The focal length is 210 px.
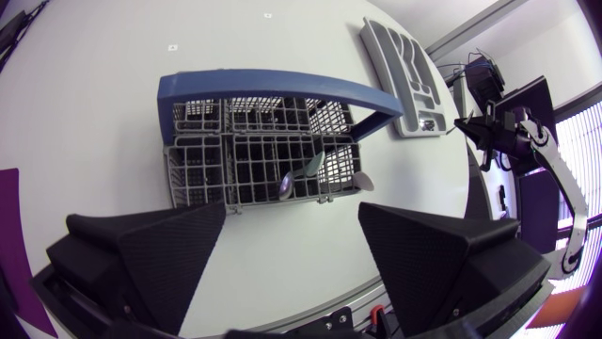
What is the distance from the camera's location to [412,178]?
1.556 feet

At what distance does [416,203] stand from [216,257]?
0.461m

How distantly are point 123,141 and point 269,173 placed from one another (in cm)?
24.4

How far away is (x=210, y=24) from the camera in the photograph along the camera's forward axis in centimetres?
36.4

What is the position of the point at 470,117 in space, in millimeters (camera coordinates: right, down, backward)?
(383, -78, -333)

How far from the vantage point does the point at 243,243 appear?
29.3 centimetres

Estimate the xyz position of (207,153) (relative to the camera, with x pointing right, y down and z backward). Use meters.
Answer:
(-0.082, 0.000, -0.196)

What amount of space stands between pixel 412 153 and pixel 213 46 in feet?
1.735

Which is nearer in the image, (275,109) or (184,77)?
(184,77)

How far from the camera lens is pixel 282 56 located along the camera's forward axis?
0.408m

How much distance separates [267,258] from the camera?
11.83 inches

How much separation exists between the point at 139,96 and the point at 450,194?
33.04 inches

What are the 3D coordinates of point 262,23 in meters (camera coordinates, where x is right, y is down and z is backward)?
(-0.066, -0.295, -0.415)

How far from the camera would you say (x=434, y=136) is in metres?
0.537

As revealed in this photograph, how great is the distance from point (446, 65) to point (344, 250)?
136.8cm

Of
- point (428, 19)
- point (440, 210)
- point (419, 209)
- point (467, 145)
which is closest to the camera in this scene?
point (419, 209)

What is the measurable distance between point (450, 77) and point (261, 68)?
4.817ft

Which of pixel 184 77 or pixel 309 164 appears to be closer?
pixel 184 77

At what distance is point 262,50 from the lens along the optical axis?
0.394m

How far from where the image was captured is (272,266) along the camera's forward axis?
11.79 inches

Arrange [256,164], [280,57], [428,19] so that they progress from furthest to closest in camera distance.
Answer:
[428,19] → [280,57] → [256,164]

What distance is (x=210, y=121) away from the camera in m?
0.198

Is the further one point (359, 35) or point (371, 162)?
point (359, 35)
